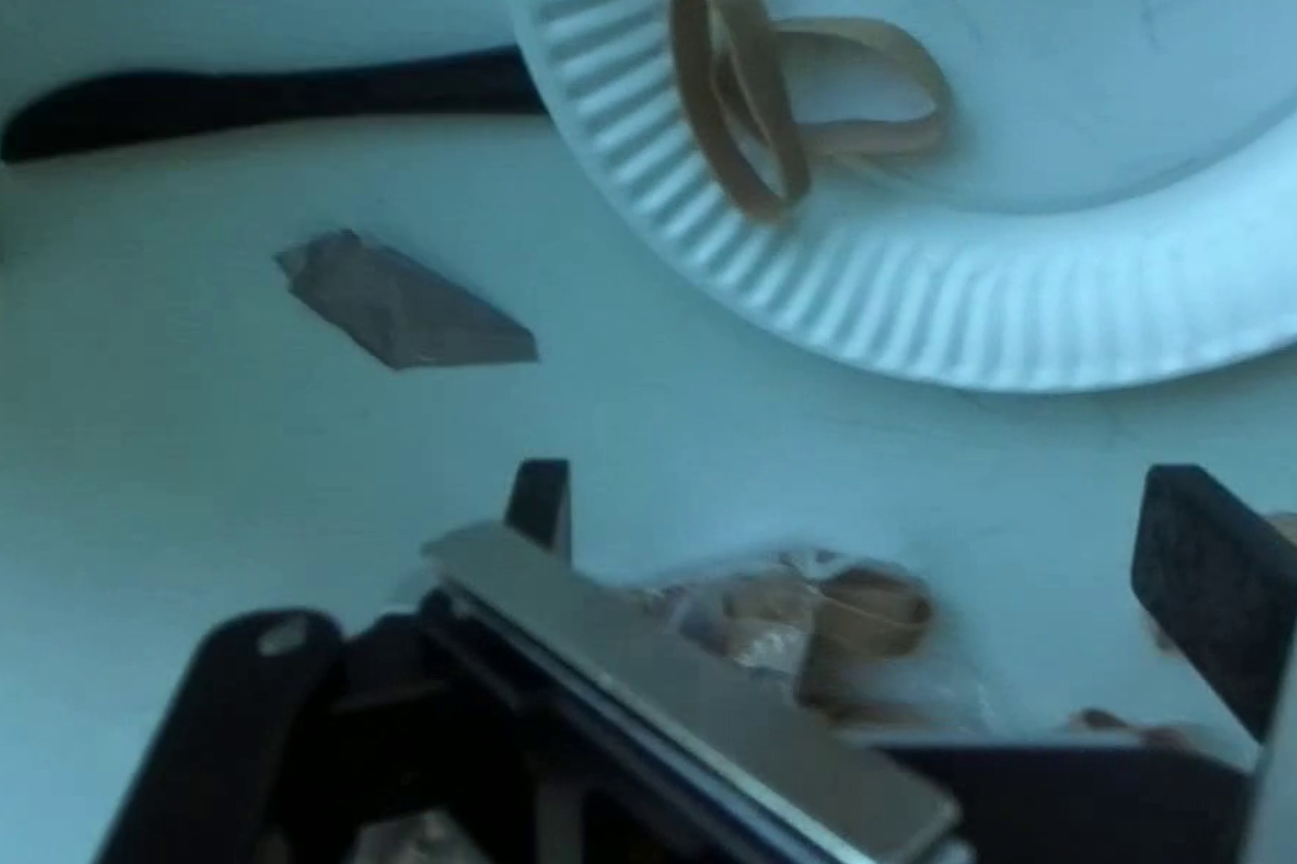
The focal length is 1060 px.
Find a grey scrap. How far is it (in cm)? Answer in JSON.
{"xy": [407, 303], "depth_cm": 29.7}
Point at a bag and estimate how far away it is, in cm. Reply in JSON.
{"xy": [796, 618], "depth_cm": 30.7}
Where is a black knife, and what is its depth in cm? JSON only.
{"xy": [275, 100], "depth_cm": 26.3}
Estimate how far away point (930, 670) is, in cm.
34.6
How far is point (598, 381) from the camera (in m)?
0.30
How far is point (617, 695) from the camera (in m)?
0.09
